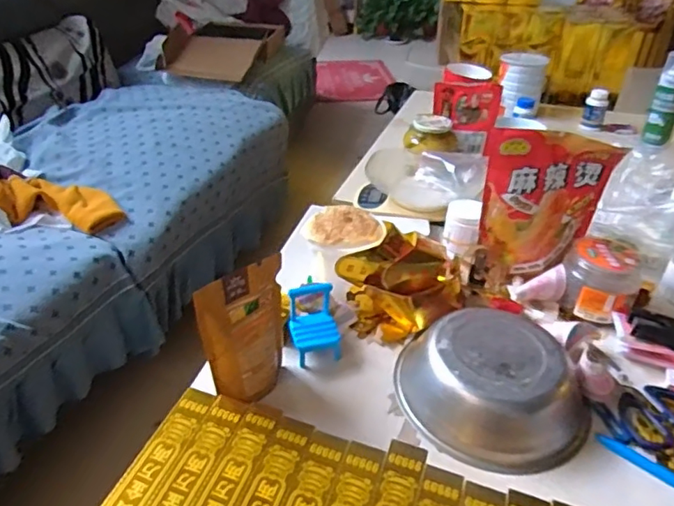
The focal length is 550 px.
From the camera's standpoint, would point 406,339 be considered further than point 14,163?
No

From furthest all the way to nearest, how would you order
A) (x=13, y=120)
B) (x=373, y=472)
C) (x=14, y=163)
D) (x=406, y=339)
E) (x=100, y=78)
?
1. (x=100, y=78)
2. (x=13, y=120)
3. (x=14, y=163)
4. (x=406, y=339)
5. (x=373, y=472)

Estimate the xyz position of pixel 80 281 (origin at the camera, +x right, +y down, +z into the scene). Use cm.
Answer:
(-54.1, 6.0, 112.1)

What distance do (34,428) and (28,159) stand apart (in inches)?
29.04

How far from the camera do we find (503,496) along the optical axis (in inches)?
23.46

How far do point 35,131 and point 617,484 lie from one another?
159.5 centimetres

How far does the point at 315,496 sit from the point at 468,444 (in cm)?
22.2

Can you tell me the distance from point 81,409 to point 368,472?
815mm

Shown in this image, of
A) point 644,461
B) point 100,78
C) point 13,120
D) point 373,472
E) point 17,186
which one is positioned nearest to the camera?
point 373,472

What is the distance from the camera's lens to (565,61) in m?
1.684

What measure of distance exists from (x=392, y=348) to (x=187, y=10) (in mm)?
2185

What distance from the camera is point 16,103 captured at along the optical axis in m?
1.585

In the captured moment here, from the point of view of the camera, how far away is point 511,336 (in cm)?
74.3

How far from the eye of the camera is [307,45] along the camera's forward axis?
8.530ft

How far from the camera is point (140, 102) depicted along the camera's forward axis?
5.661ft

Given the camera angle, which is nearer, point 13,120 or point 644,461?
point 644,461

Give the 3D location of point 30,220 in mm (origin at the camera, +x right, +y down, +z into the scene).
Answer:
(-716, -75, 1228)

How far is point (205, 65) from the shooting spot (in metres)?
2.057

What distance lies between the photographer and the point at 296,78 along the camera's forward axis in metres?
2.353

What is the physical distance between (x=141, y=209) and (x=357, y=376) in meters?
0.819

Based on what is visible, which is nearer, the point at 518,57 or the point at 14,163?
the point at 14,163

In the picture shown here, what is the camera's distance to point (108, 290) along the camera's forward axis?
121.9 cm

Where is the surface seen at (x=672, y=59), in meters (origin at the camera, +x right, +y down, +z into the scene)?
(0.769, -0.445, 1.295)
